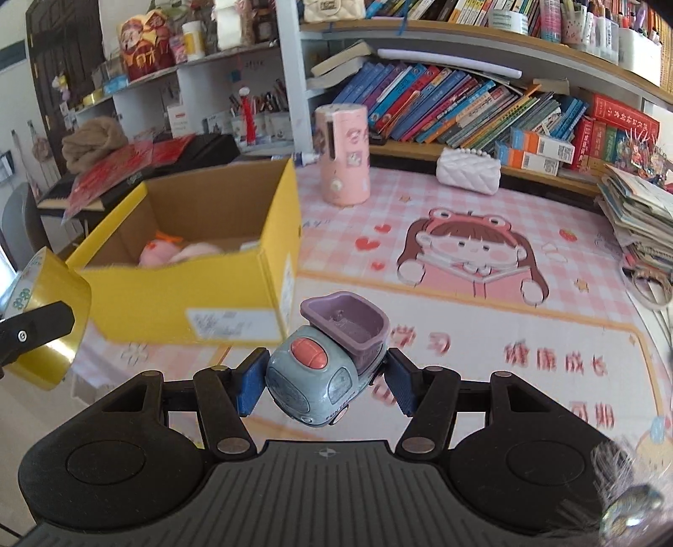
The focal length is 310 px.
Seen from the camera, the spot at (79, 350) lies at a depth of 315 mm.
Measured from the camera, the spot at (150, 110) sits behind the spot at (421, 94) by 431 mm.
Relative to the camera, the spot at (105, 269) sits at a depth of 241 mm.
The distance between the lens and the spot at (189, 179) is 405 mm.
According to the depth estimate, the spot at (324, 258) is 413 mm from the camera.
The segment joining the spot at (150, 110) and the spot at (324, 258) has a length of 1146 mm.
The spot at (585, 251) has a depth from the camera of 381 mm.
